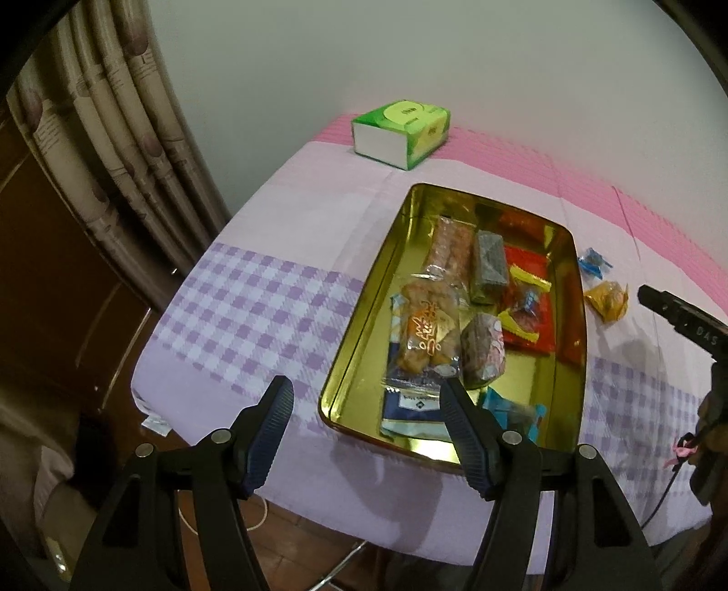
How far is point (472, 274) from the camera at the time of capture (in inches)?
9.25

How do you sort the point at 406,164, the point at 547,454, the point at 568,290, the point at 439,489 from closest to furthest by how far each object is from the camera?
the point at 547,454, the point at 439,489, the point at 568,290, the point at 406,164

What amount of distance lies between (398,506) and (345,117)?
0.605m

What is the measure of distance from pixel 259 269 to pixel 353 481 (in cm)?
21.7

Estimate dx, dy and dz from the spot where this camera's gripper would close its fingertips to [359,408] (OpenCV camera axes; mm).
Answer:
(-4, 39, 68)

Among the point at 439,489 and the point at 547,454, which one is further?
the point at 439,489

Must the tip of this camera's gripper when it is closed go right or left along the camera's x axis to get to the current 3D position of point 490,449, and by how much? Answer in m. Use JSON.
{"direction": "right", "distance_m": 0.036}

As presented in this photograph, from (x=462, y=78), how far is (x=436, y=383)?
48.7cm

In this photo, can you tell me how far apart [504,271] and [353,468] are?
0.197m

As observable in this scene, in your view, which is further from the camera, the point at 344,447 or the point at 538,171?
the point at 538,171

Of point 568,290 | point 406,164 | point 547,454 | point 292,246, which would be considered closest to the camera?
point 547,454

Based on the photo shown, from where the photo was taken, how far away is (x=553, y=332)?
0.686 feet

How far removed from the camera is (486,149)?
0.385 m

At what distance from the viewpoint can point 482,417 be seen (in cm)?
8.2

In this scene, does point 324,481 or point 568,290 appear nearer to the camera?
point 324,481

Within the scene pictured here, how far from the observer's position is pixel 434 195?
26.2 centimetres

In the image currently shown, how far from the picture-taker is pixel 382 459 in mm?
181

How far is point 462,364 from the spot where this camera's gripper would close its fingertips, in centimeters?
9.2

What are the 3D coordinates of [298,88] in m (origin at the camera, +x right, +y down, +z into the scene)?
(-0.141, -0.465, 0.446)

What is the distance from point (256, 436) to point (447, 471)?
15.7 cm

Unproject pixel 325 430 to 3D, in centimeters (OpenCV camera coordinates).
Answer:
(-3.0, 9.1, 19.4)

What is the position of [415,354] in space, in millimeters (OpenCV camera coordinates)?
(34, 31, 185)

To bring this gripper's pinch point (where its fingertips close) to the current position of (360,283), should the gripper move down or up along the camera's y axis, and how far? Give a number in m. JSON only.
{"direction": "up", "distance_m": 0.057}

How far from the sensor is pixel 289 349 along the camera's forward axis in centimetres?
22.9

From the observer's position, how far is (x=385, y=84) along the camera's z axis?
0.398 m

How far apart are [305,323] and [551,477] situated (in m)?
0.215

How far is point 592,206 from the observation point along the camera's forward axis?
31.5 cm
